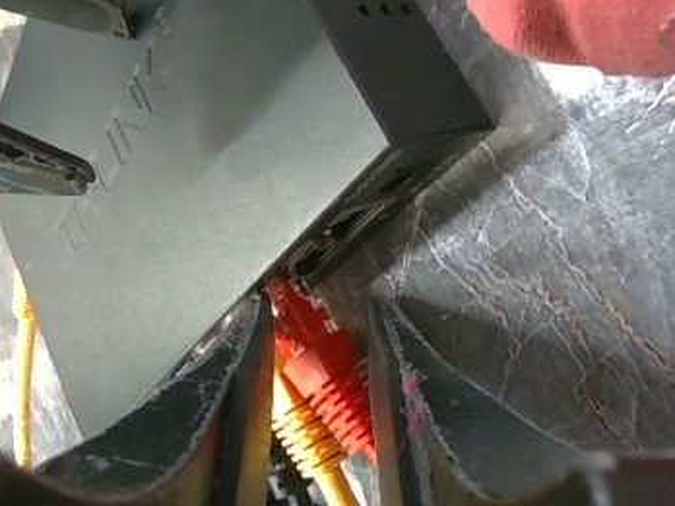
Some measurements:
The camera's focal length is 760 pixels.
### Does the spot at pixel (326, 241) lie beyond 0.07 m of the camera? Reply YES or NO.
YES

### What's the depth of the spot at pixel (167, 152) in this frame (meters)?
0.155

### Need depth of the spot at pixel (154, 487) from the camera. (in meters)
0.063

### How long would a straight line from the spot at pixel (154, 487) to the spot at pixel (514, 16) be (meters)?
0.058

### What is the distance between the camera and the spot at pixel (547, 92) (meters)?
0.116

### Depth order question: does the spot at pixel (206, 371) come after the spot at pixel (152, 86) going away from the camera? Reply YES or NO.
NO

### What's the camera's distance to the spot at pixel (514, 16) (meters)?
0.079

